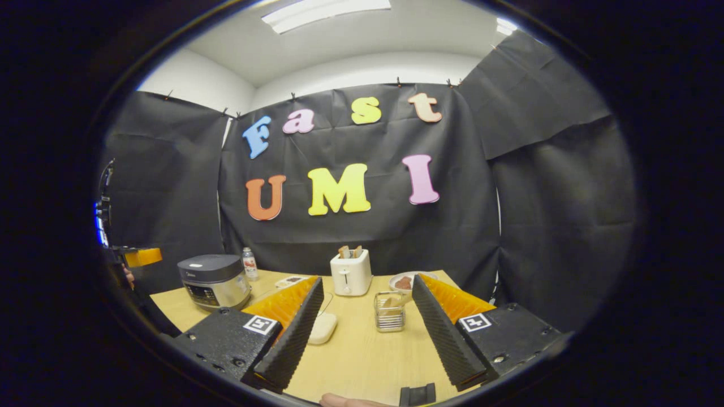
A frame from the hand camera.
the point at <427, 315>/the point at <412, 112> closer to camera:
the point at <427, 315>
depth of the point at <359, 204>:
102.0 centimetres
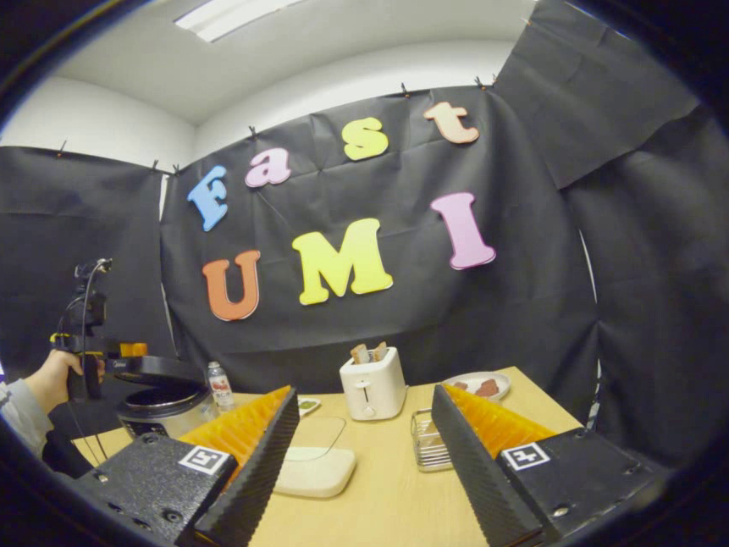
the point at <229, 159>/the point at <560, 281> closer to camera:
the point at <560, 281>
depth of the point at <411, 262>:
98.0 centimetres
